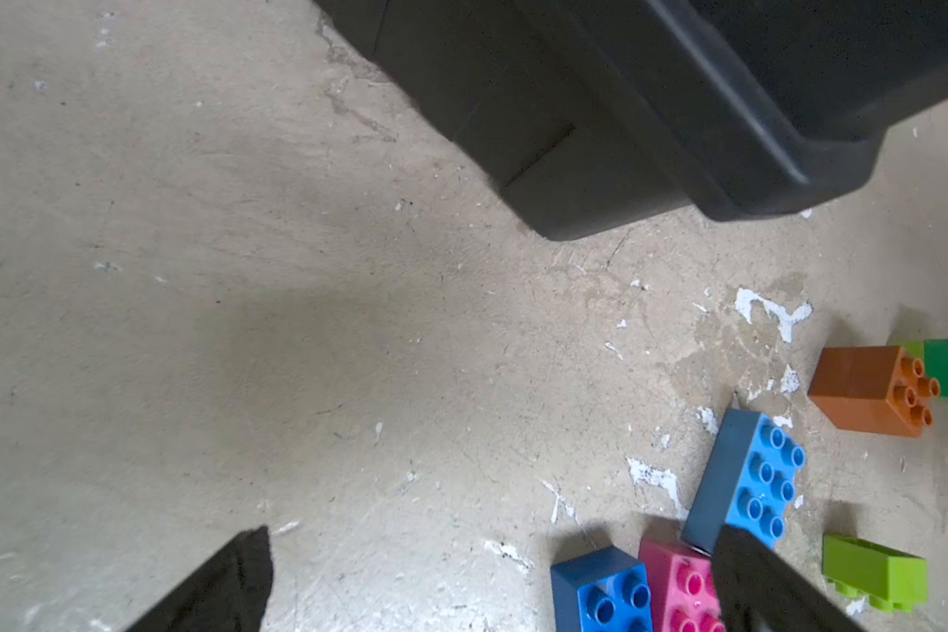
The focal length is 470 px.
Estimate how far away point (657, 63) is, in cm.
9.1
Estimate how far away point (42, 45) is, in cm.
13.8
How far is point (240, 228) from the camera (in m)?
0.15
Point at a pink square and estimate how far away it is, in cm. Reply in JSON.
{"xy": [684, 606], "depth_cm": 18.5}
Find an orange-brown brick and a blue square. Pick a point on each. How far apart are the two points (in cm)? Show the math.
Orange-brown brick: pixel (873, 390), depth ≈ 23.3 cm
Blue square: pixel (601, 591), depth ≈ 17.0 cm
Offset across the image ≈ 16.1 cm
Depth offset = 23.3 - 17.0 = 6.3 cm
Distance = √(offset across the image² + depth offset²) = √(16.1² + 6.3²) = 17.3 cm
